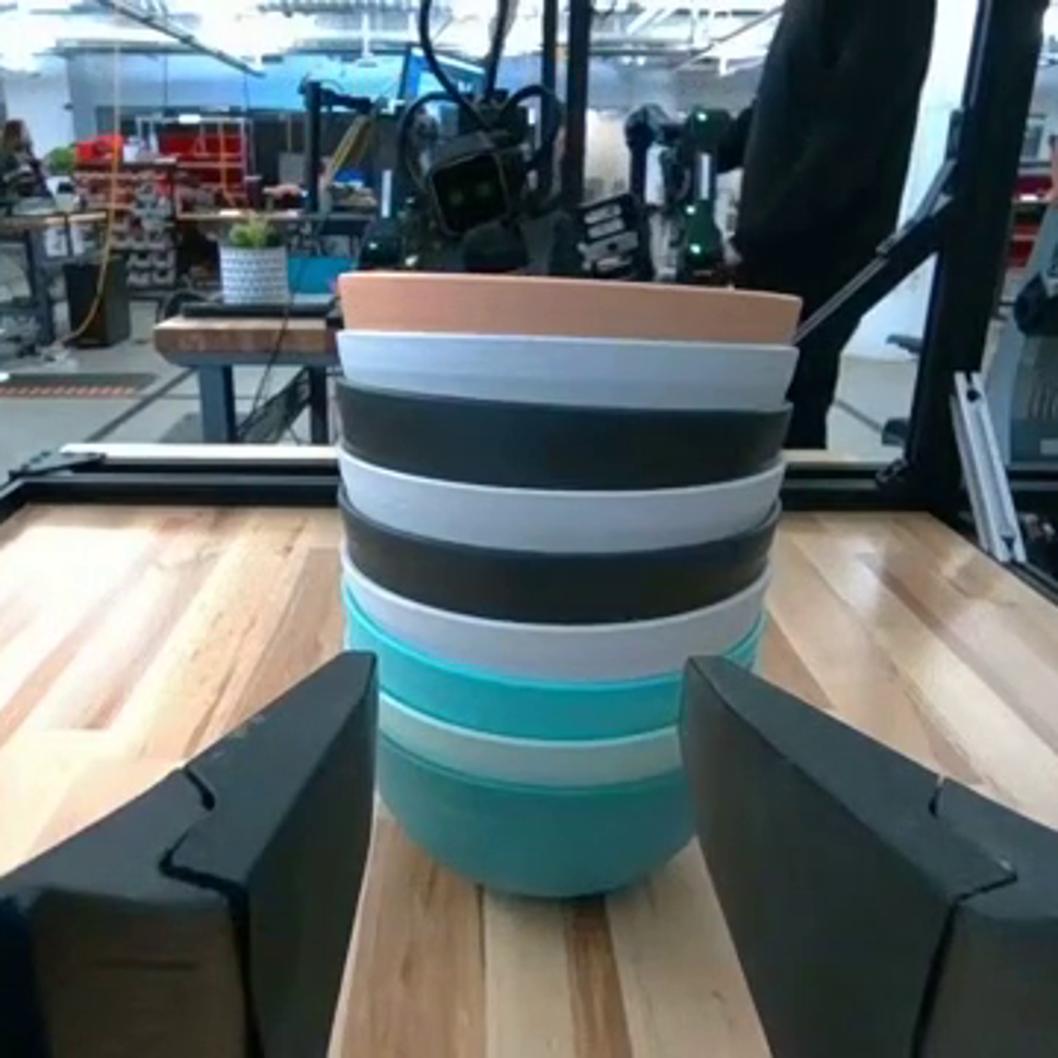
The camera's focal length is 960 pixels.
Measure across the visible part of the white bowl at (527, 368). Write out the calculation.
True span ≈ 12.5 cm
Edges: (341, 363), (787, 379)
Span in the image = √((787 - 341)² + (379 - 363)²) = 446 px
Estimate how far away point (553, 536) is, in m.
0.25
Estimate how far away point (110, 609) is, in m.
0.58
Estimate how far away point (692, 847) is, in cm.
36.9
